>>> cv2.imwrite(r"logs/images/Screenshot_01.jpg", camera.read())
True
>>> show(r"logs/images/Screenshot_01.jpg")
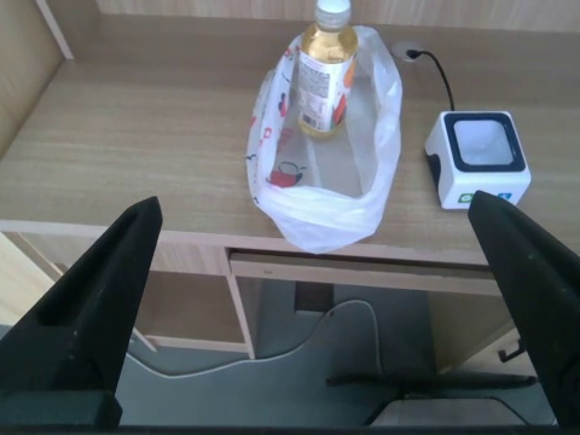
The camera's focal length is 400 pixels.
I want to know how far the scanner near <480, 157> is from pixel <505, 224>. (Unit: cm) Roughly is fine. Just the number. 42
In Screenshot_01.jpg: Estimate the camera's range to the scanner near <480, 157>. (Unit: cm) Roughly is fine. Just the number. 49
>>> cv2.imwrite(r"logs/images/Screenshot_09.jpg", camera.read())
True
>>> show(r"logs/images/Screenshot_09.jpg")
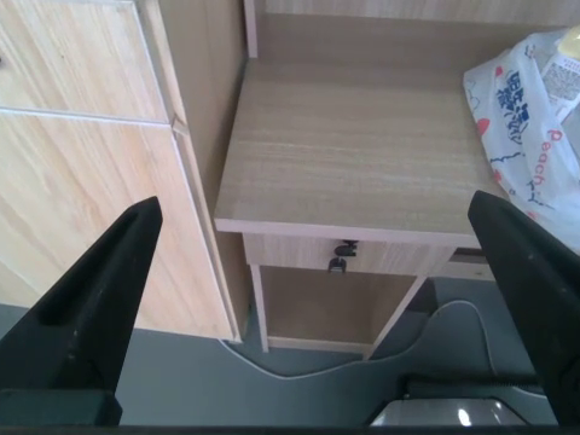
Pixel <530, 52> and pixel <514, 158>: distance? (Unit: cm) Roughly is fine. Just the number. 16
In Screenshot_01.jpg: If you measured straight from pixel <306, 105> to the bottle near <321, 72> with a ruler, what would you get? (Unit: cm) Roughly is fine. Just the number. 6
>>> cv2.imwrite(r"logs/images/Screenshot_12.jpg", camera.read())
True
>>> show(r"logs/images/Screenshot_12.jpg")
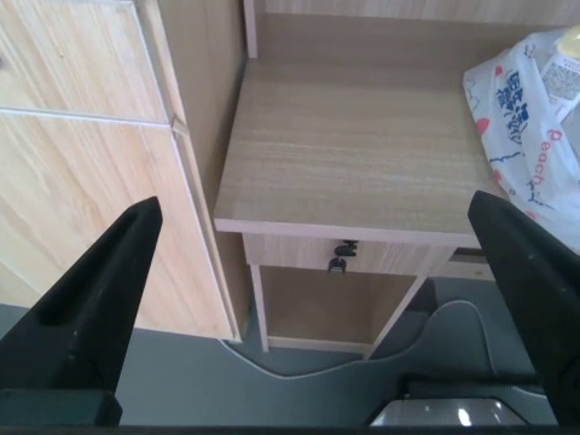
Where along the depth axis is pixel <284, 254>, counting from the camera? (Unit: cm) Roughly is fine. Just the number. 58
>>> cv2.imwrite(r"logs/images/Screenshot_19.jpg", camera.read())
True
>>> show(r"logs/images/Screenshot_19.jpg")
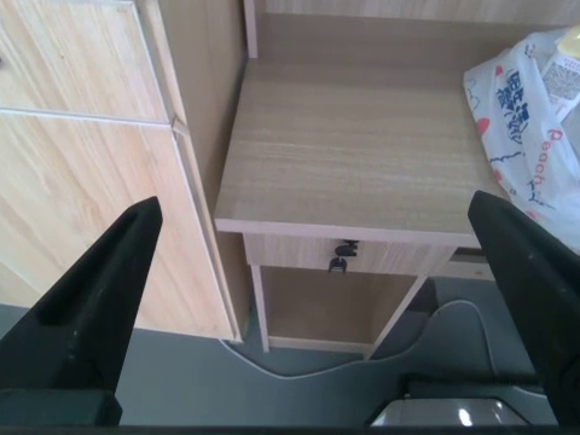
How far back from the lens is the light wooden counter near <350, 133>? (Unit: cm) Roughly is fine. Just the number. 58
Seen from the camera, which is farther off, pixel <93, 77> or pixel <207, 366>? pixel <207, 366>
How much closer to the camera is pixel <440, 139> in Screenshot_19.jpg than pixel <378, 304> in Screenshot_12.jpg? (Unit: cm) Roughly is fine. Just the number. 37
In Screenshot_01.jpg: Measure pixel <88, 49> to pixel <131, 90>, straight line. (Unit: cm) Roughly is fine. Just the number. 15
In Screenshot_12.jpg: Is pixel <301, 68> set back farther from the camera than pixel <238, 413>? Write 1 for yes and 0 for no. 0
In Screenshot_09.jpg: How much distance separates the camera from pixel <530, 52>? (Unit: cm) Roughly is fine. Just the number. 55
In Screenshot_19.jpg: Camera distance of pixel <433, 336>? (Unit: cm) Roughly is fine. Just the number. 114
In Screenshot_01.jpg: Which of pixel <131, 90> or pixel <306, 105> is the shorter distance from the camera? pixel <306, 105>
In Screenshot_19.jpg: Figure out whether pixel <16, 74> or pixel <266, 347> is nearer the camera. pixel <16, 74>
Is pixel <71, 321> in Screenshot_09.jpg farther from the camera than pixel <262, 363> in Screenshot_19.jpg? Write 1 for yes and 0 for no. 0
